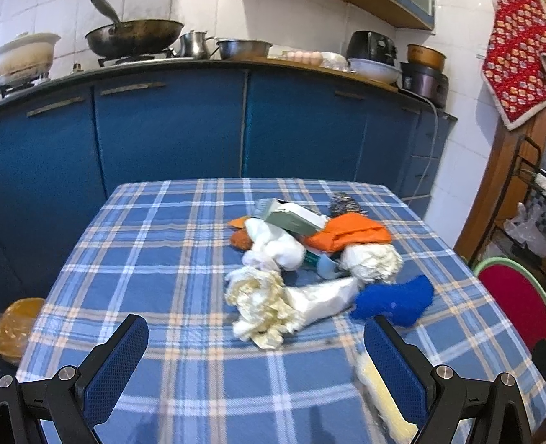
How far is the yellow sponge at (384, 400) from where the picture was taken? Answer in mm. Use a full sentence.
Measured from the camera, the yellow sponge at (384, 400) is 141mm away.
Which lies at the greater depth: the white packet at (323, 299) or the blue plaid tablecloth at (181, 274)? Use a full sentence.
Of the white packet at (323, 299) and the blue plaid tablecloth at (181, 274), the more distant from the viewpoint is the blue plaid tablecloth.
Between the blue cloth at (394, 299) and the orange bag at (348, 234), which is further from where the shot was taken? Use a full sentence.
Looking at the orange bag at (348, 234) and the blue cloth at (394, 299), the one further back is the orange bag.
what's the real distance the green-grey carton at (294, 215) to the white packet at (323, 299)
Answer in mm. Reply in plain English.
Straight-line distance, the green-grey carton at (294, 215) to the white packet at (323, 299): 86mm.
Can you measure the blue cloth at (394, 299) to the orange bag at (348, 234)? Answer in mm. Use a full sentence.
The distance of the blue cloth at (394, 299) from the orange bag at (348, 234) is about 85mm.
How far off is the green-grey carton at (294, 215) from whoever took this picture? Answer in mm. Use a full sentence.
The distance from the camera to the green-grey carton at (294, 215) is 255mm.
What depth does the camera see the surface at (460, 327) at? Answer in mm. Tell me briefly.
The camera is separated from the surface at (460, 327) by 217mm.
